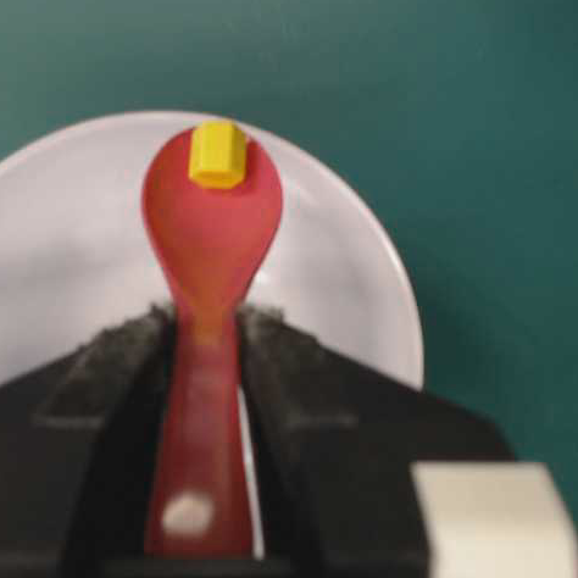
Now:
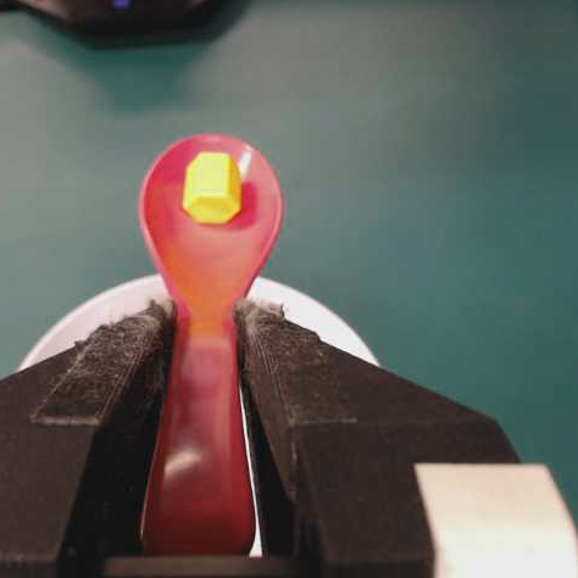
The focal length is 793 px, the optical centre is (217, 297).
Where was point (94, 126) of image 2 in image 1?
out of view
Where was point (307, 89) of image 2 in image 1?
out of view
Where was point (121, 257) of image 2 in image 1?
[71, 68]
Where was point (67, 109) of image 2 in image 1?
out of view
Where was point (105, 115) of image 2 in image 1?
out of view
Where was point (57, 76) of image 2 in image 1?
out of view
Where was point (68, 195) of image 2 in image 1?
out of view
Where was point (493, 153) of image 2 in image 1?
out of view
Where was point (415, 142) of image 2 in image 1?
out of view
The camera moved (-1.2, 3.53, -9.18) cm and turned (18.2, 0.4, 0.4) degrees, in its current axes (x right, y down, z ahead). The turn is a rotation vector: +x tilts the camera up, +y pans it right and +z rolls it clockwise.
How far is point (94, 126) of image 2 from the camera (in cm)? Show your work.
In image 1: out of view, so can't triangulate
Estimated depth ≈ 52.1 cm
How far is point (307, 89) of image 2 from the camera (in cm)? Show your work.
In image 1: out of view, so can't triangulate
Estimated depth ≈ 54.1 cm
